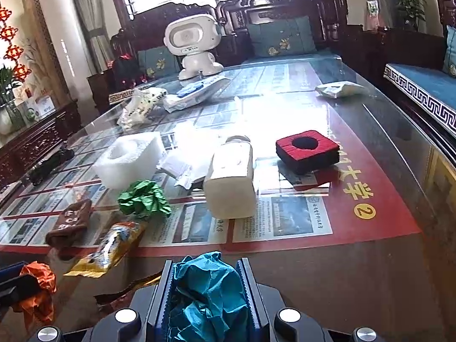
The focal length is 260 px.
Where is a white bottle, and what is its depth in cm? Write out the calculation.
Pixel: (227, 186)
Opposite edges: (204, 179), (253, 176)
Span in the image = sqrt((253 - 204)**2 + (179 - 176)**2) = 49 px
Actual span ~ 4.8 cm
Depth = focal length * actual span / span in the image = 260 * 4.8 / 49 = 25.5 cm
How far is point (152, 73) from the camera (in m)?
2.149
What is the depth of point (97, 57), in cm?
226.7
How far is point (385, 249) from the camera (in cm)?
19.1
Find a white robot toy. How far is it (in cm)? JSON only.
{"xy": [189, 37], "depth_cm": 100.4}
